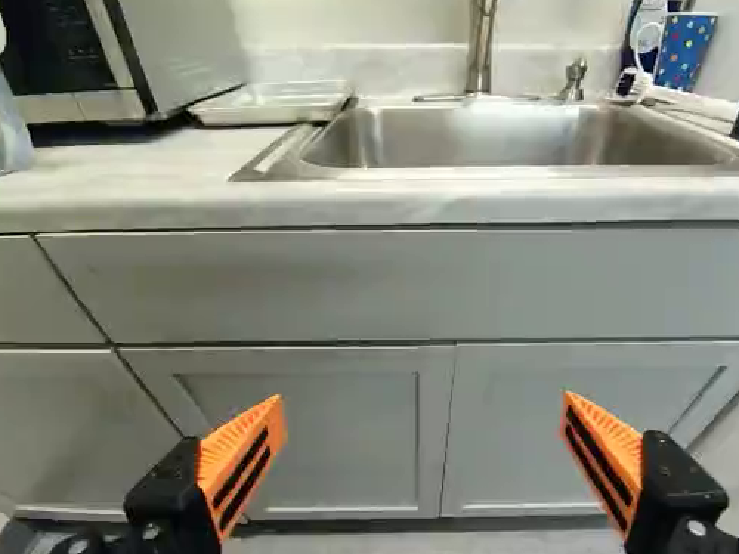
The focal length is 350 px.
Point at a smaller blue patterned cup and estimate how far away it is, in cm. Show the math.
Pixel: (688, 33)
Endpoints: (661, 43), (706, 54)
Span in pixels = sqrt((706 - 661)^2 + (54 - 43)^2) = 46 px
Physical span: about 8.1 cm
Depth = focal length * physical span / span in pixels = 350 * 8.1 / 46 = 61.6 cm
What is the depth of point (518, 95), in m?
0.759
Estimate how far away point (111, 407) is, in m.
0.538
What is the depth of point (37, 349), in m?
0.462
